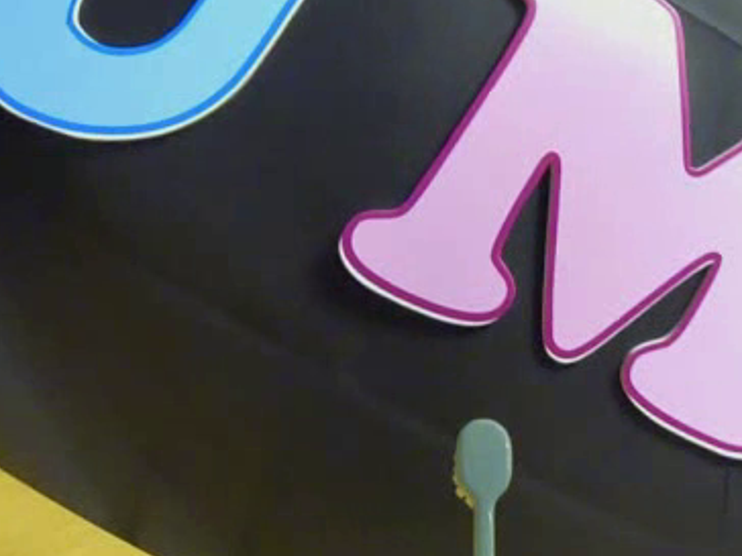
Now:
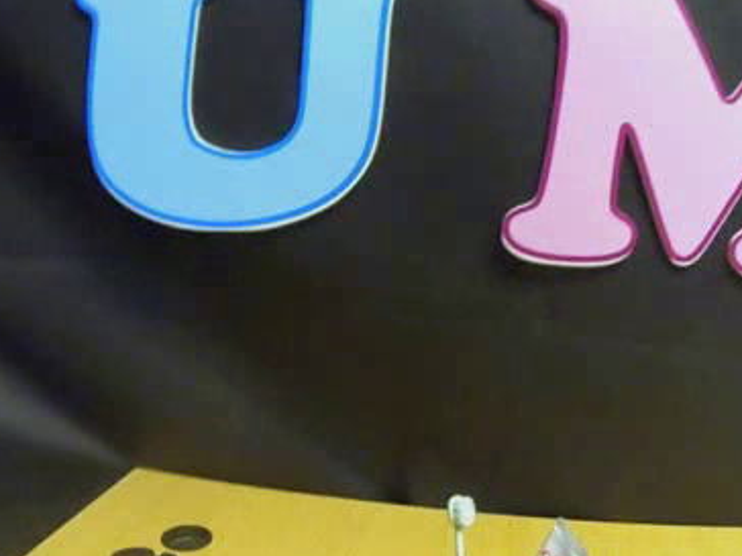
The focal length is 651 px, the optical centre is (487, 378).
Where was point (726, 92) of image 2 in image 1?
[693, 162]
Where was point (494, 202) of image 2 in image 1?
[352, 199]
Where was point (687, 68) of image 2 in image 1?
[658, 117]
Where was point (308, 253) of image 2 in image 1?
[112, 189]
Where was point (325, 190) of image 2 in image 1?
[164, 114]
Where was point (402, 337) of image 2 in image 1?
[171, 330]
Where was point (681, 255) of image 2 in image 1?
[562, 348]
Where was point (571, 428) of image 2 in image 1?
[333, 517]
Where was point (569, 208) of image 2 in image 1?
[438, 235]
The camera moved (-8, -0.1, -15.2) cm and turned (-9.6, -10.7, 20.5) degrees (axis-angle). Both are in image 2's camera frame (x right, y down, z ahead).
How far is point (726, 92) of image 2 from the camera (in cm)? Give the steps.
Match in image 1: (693, 162)
Lens distortion: too large to triangulate
Estimated depth ≈ 50.9 cm
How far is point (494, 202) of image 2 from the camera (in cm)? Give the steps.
Match in image 1: (352, 199)
Lens distortion: too large to triangulate
Estimated depth ≈ 55.3 cm
